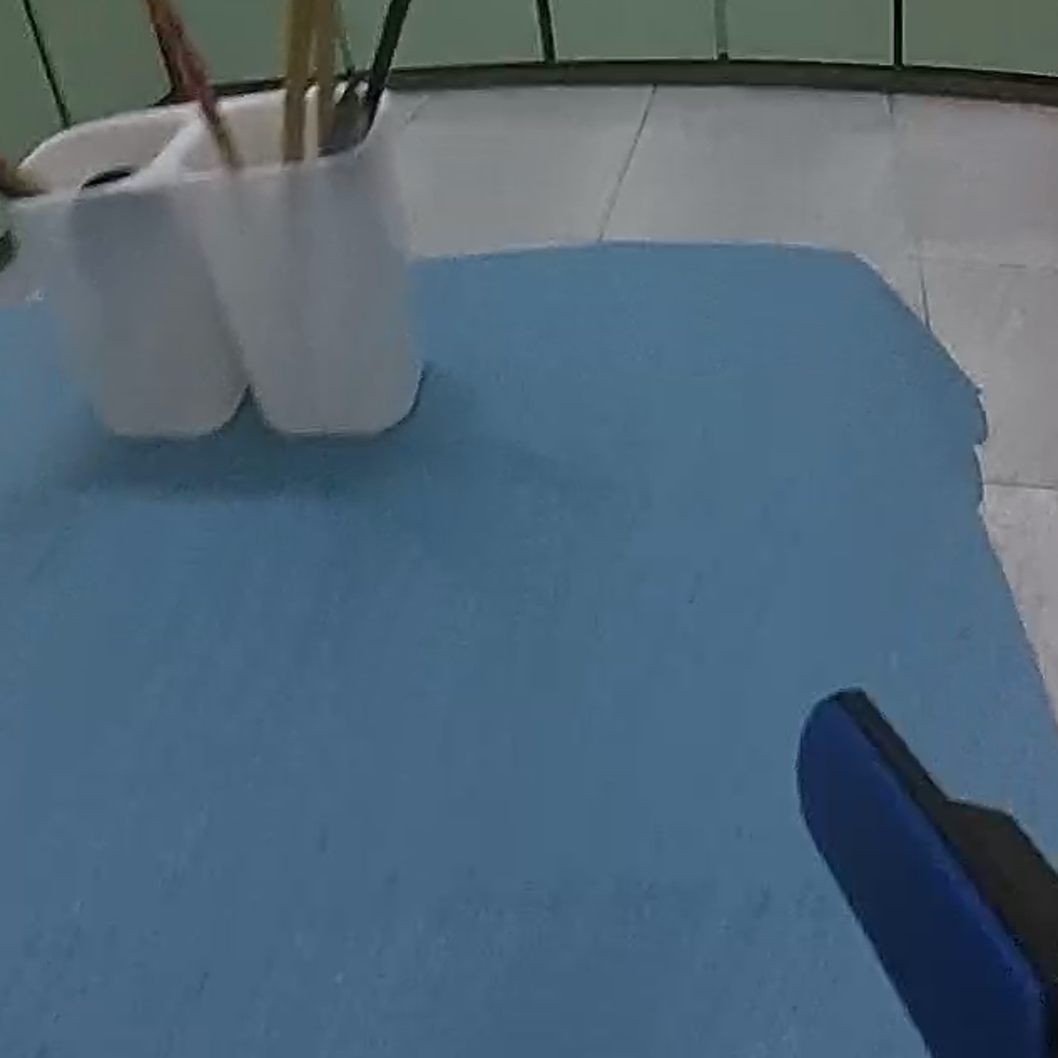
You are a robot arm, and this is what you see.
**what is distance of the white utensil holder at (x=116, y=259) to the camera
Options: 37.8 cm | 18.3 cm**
37.8 cm

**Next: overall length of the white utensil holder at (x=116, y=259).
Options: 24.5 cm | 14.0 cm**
14.0 cm

